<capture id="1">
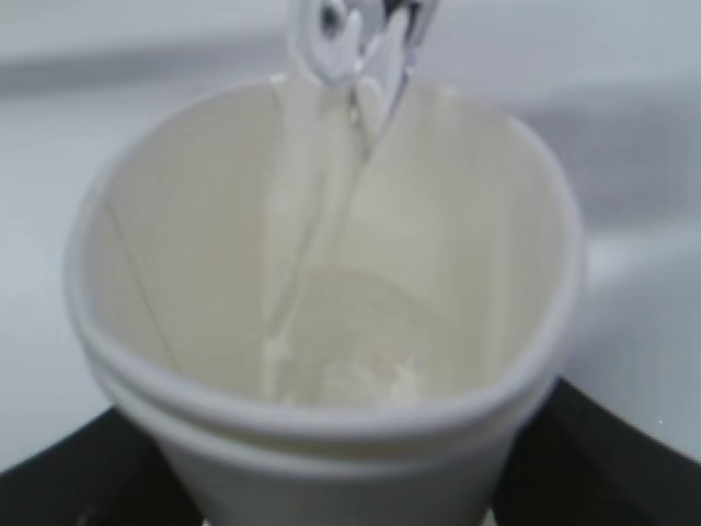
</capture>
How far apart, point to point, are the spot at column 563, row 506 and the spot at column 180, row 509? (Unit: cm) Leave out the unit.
5.5
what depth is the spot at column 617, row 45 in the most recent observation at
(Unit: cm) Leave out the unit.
40.3
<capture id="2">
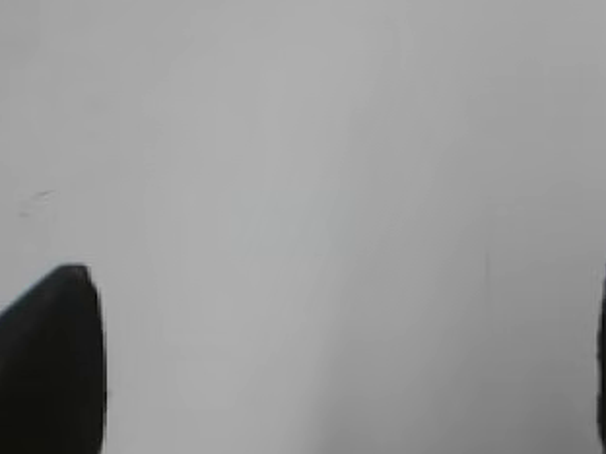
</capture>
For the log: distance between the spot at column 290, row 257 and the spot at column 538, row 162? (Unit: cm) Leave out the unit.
10.9
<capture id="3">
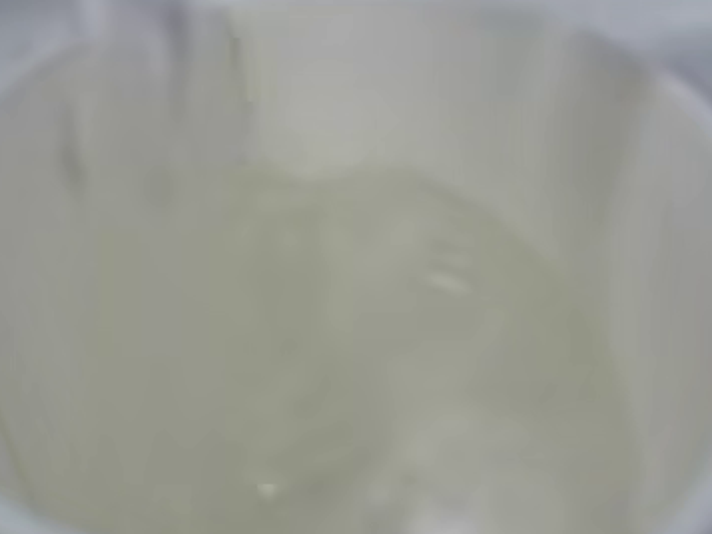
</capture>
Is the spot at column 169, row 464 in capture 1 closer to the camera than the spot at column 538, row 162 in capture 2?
Yep
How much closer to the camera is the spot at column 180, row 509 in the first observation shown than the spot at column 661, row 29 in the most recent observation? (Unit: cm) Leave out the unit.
28.1
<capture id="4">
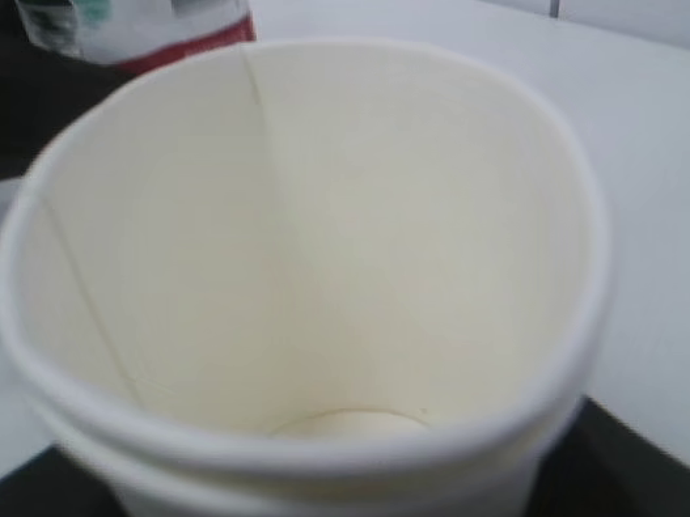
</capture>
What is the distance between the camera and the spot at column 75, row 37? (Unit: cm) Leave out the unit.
16.1
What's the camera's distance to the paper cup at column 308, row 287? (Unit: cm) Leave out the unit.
13.9
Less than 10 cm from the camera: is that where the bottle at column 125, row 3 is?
Nope
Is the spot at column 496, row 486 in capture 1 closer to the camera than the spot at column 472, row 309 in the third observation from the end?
Yep
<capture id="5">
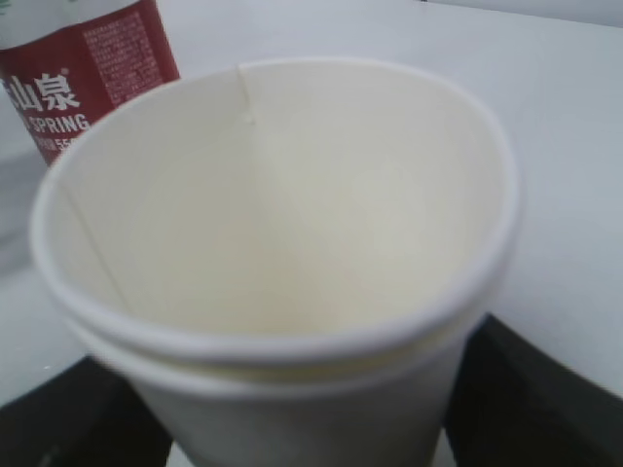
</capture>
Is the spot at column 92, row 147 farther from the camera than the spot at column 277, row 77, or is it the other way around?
spot at column 277, row 77
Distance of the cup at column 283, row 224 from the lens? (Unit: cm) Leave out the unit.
12.4
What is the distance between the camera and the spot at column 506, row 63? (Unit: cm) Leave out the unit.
30.7
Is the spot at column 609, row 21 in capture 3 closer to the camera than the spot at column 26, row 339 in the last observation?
Nope
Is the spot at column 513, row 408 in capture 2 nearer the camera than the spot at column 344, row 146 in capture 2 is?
Yep
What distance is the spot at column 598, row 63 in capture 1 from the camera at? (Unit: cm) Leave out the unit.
38.3
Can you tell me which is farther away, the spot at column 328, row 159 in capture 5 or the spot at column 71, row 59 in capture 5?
spot at column 71, row 59 in capture 5
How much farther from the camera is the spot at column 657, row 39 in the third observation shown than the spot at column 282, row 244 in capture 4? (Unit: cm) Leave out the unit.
22.7
